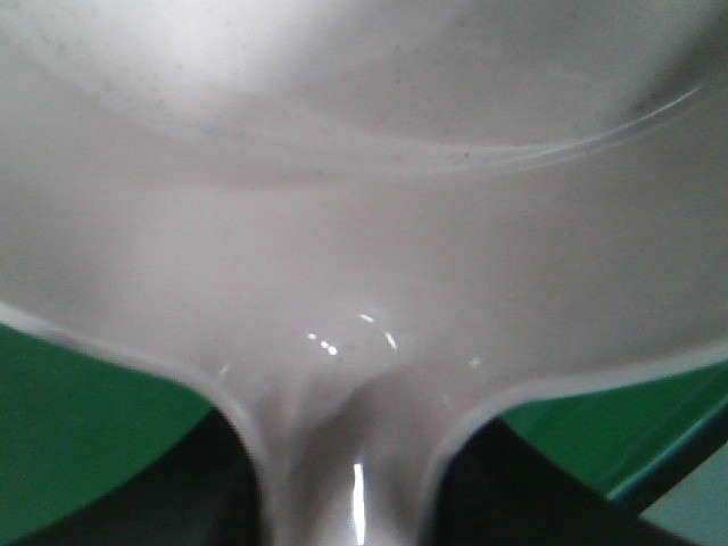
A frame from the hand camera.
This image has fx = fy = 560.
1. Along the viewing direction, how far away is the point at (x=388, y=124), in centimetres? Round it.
13 centimetres
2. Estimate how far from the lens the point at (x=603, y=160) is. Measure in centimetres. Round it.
12 centimetres
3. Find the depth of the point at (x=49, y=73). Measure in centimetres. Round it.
12 centimetres
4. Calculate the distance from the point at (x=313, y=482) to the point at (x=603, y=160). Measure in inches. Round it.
4 inches
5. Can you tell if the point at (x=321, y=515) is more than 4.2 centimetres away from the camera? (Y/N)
Y
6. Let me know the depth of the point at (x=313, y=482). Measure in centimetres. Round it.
9 centimetres
